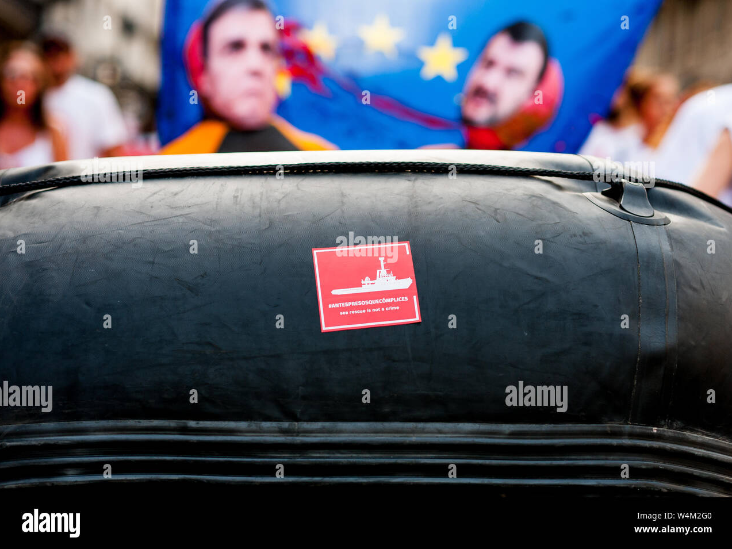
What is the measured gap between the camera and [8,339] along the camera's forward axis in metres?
1.15

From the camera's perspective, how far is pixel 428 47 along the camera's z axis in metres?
3.36

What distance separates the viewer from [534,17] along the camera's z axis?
3.34 metres

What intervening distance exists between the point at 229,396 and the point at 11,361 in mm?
435

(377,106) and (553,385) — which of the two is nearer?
(553,385)

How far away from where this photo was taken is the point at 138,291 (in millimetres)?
1143

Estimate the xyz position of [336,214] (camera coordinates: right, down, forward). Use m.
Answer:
(-0.06, -0.12, 1.19)

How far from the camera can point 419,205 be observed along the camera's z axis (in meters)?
1.21

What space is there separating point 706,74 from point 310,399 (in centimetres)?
355

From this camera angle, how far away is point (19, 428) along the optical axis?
115 cm

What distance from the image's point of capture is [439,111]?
3.39 metres

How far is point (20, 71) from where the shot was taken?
3.20 m

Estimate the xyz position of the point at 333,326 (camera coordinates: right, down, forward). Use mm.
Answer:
(-63, 100, 1124)

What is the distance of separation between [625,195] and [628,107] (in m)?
2.52

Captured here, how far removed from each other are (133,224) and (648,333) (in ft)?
3.46

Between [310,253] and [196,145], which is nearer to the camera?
[310,253]

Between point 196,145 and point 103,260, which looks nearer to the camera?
point 103,260

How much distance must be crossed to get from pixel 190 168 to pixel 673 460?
1.17 m

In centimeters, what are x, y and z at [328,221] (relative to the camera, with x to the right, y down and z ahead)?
(-8, -11, 118)

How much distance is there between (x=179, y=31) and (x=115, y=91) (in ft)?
1.71

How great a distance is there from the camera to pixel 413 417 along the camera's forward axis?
1133 millimetres
